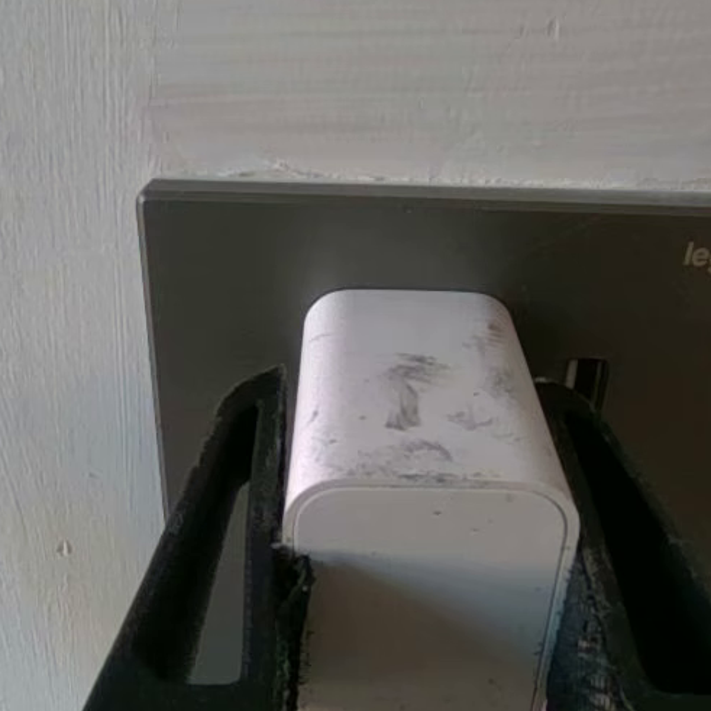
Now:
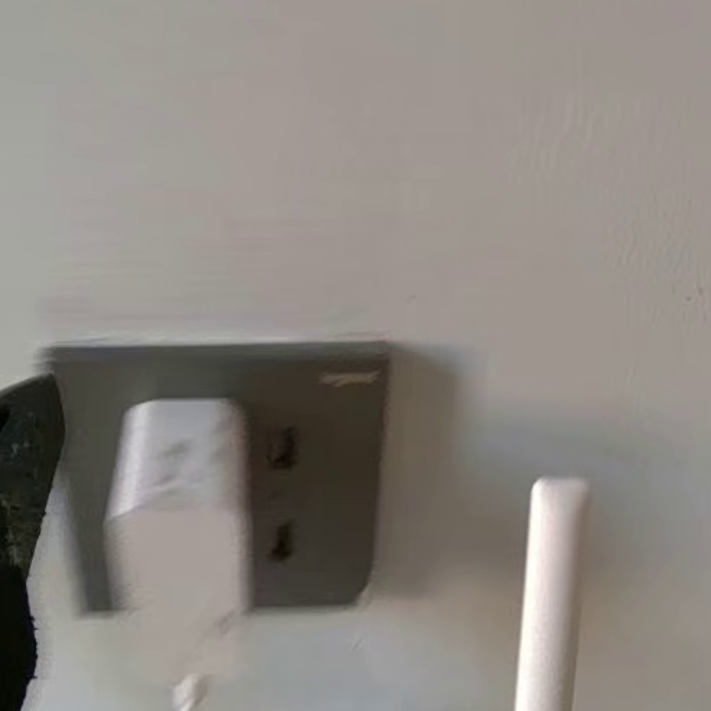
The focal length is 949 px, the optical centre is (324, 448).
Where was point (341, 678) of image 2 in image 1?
out of view
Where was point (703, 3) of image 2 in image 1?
out of view
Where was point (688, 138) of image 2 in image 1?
out of view
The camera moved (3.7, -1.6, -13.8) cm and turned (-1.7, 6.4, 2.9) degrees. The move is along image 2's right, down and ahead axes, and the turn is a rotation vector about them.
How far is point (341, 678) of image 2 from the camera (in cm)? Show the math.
Match in image 1: out of view, so can't triangulate
Estimated depth ~ 36.8 cm
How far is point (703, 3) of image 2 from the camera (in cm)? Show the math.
Match in image 1: out of view, so can't triangulate
Estimated depth ~ 25.3 cm
